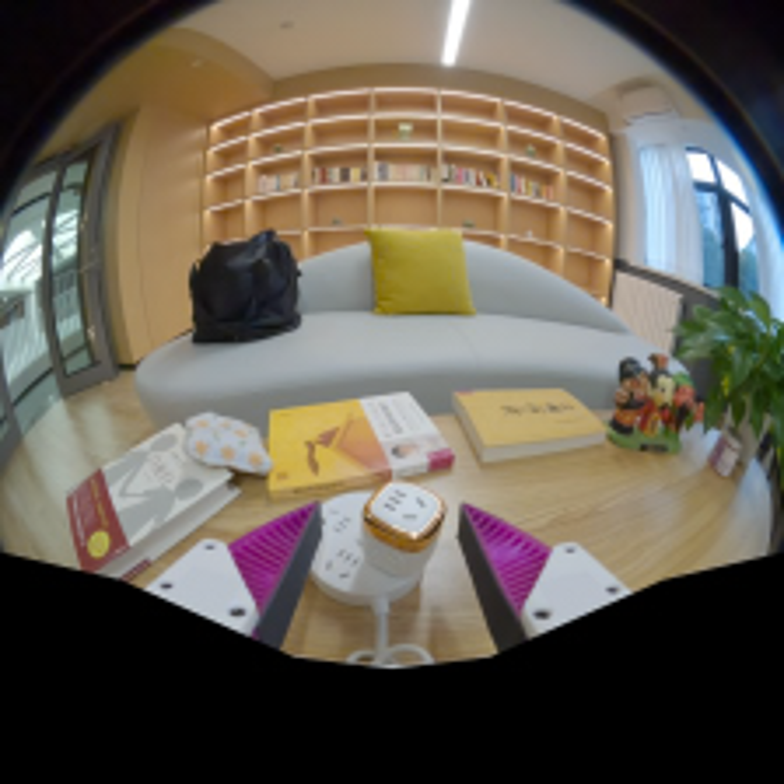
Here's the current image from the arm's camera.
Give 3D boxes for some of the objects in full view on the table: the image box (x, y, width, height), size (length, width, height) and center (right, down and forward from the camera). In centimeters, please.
white power strip: [364, 480, 80, 98], [4.2, 3.9, 8.9], [0.8, 11.0, 19.0] cm

